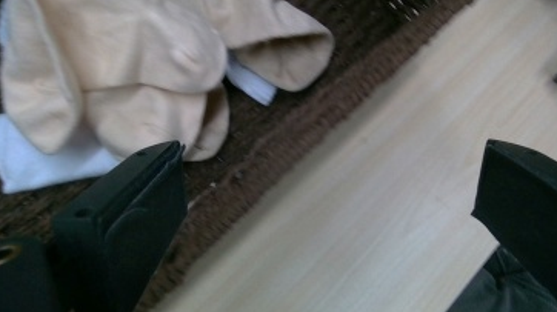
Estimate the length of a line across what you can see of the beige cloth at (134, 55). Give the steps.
True size ≈ 19.5 cm
Endpoints: (2, 55), (331, 55)
Size in the image = 331 - 2 = 329 px
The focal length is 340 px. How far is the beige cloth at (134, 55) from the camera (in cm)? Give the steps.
Distance from the camera = focal length * true size / size in the image = 340 * 19.5 / 329 = 20.2 cm
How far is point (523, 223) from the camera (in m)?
0.078
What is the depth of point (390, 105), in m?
0.283
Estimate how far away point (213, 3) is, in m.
0.230
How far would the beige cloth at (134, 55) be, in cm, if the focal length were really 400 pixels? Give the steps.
Distance from the camera = focal length * true size / size in the image = 400 * 19.5 / 329 = 23.7 cm
